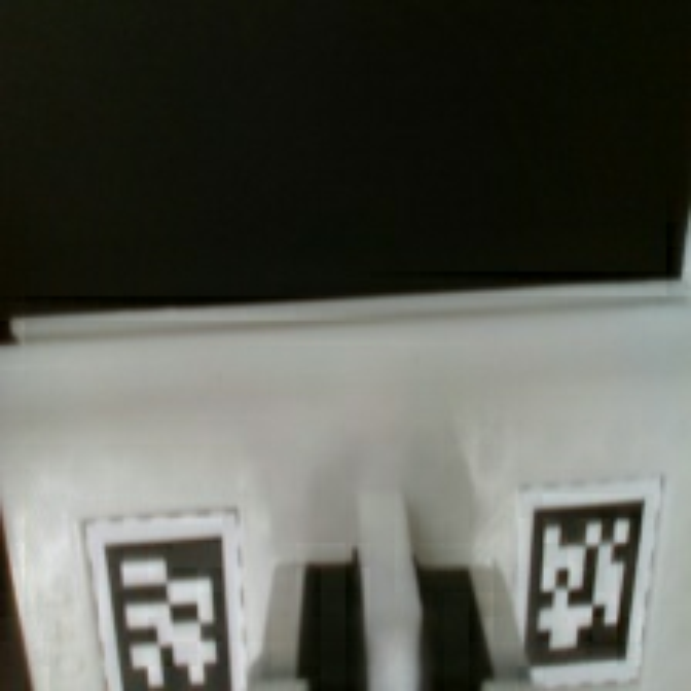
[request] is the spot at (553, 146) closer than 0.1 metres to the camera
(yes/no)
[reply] yes
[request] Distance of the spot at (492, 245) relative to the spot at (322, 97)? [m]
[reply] 0.036 metres
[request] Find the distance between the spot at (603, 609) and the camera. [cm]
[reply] 10.9 centimetres
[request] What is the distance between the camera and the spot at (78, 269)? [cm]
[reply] 8.6 centimetres
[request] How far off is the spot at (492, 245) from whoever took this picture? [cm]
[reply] 9.4 centimetres
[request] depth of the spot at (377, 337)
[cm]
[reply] 10.0 centimetres
